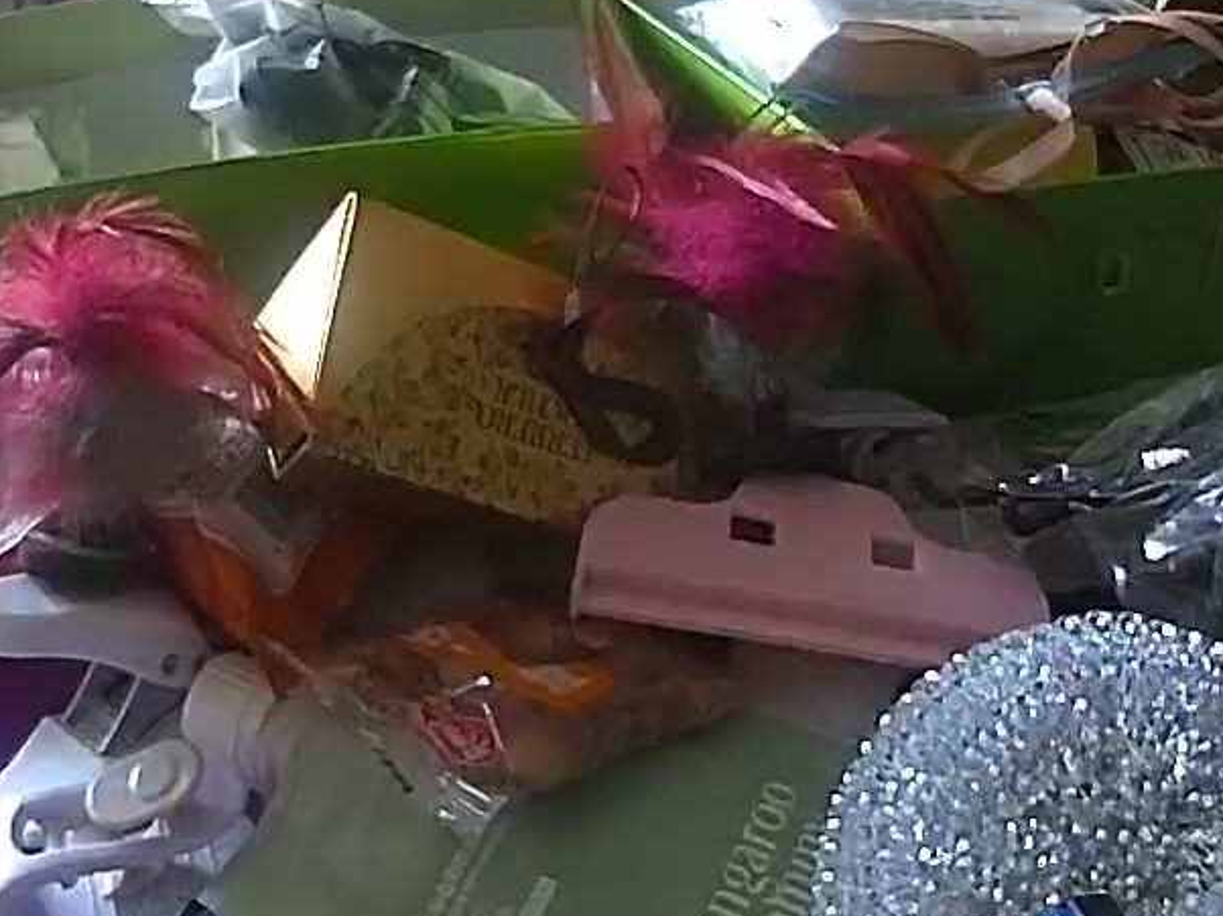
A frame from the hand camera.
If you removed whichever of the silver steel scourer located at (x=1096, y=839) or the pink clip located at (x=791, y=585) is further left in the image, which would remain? The silver steel scourer
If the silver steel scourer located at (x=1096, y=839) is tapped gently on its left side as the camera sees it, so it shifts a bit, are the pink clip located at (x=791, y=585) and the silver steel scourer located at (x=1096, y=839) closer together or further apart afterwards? Further apart
